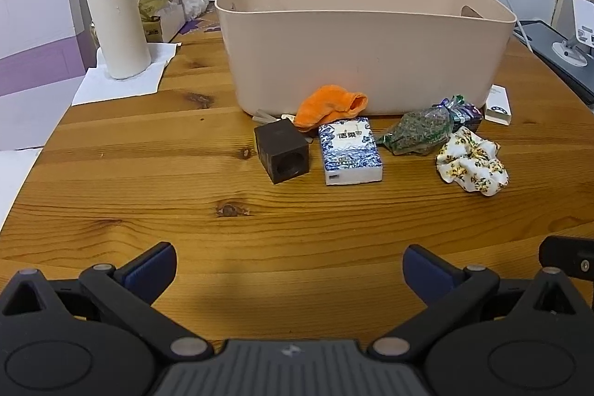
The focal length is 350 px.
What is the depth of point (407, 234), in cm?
24.5
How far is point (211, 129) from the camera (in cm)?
34.0
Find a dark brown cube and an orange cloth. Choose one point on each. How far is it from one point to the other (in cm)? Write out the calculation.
Dark brown cube: pixel (281, 151), depth ≈ 26.8 cm
Orange cloth: pixel (330, 105), depth ≈ 29.0 cm
Difference across the image ≈ 5.7 cm
Depth difference = 29.0 - 26.8 = 2.2 cm
Total distance = √(difference across the image² + depth difference²) = √(5.7² + 2.2²) = 6.1 cm
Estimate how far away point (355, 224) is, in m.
0.26
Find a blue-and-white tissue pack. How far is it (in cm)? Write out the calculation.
Pixel: (349, 151)
Edge pixels: (322, 156), (376, 148)
Span in the image = √((376 - 322)² + (156 - 148)²) = 55 px
Physical span ≈ 4.6 cm
Distance = focal length × physical span / span in the image = 350 × 4.6 / 55 = 29.3 cm
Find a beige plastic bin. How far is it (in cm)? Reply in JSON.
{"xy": [360, 43], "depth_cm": 27.5}
